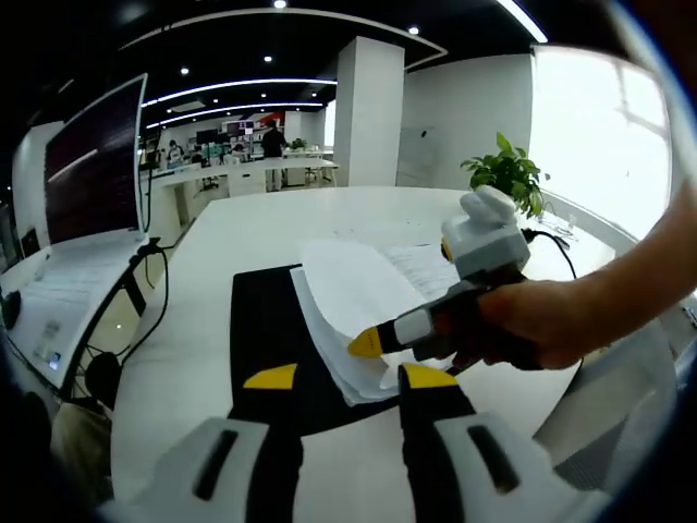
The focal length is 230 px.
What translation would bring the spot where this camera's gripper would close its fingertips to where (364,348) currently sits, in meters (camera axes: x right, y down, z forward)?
(0.010, 0.024, 0.092)

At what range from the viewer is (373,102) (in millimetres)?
2401

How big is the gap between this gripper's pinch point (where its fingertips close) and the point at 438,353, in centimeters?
9.5

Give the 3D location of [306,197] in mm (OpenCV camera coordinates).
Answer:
(-186, -268, 930)

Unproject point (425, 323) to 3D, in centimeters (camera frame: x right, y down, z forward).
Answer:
(5.6, 4.7, 16.3)

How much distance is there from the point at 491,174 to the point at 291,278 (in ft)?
2.840

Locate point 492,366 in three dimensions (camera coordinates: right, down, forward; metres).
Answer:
(0.189, 0.140, 0.239)

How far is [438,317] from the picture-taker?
16.1 centimetres

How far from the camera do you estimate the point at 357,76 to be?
7.069ft

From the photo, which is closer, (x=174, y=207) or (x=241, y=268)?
(x=241, y=268)

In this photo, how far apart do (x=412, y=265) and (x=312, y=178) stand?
5.022 m

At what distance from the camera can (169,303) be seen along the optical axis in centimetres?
31.0

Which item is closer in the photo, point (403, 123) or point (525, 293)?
point (525, 293)

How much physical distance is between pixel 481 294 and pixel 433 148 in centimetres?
343.5

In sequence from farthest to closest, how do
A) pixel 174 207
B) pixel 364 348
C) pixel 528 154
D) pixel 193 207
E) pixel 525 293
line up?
1. pixel 193 207
2. pixel 174 207
3. pixel 528 154
4. pixel 364 348
5. pixel 525 293

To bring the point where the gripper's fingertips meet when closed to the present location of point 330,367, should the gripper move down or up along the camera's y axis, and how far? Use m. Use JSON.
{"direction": "down", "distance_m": 0.064}

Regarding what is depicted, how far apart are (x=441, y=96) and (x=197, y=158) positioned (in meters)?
5.517

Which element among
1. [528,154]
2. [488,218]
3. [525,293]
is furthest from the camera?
[528,154]

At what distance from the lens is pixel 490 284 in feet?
0.508

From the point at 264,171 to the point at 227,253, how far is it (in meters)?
1.939

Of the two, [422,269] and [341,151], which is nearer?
[422,269]

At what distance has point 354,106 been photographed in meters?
2.351

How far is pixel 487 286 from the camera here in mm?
154

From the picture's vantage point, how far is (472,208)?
0.168 m

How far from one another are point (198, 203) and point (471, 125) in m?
4.249

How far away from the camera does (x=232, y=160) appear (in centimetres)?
275.9

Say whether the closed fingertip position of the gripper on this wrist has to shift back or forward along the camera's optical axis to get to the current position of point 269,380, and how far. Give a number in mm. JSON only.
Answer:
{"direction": "back", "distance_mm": 30}
